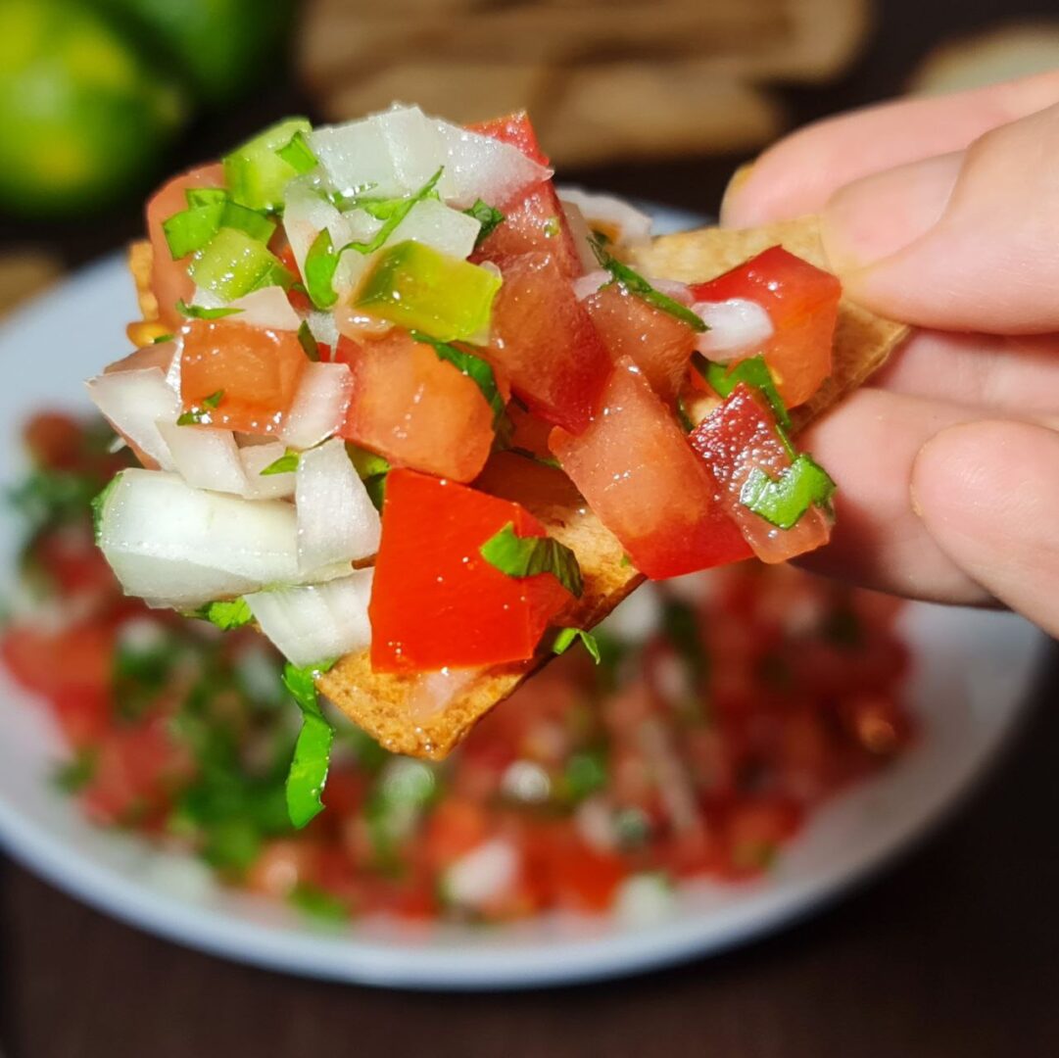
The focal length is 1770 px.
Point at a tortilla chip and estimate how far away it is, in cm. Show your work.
Position in the image: (563, 508)
Endpoints: (357, 720), (823, 255)
Size in the image = sqrt((823 - 357)^2 + (720 - 255)^2) = 658 px
Actual size ≈ 6.4 cm
Distance from the camera = focal length * actual size / size in the image = 1770 * 6.4 / 658 = 17.2 cm
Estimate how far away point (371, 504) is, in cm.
16.4
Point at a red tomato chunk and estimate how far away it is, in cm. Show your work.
Position in the image: (649, 483)
Endpoints: (603, 394), (703, 568)
Size in the image = sqrt((703 - 603)^2 + (568 - 394)^2) = 201 px
Actual size ≈ 1.9 cm
Distance from the camera = focal length * actual size / size in the image = 1770 * 1.9 / 201 = 16.7 cm
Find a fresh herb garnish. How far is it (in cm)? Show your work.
Position in the image: (309, 745)
Endpoints: (304, 825), (309, 666)
Size in the image = sqrt((309 - 304)^2 + (825 - 666)^2) = 159 px
Actual size ≈ 1.5 cm
Distance from the camera = focal length * actual size / size in the image = 1770 * 1.5 / 159 = 16.7 cm
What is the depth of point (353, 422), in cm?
16.2
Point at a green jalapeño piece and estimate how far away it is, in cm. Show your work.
Position in the image: (429, 292)
Endpoints: (365, 277), (492, 306)
Size in the image = sqrt((492 - 365)^2 + (306 - 277)^2) = 130 px
Actual size ≈ 1.2 cm
Distance from the camera = focal length * actual size / size in the image = 1770 * 1.2 / 130 = 16.3 cm
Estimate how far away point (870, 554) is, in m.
0.20
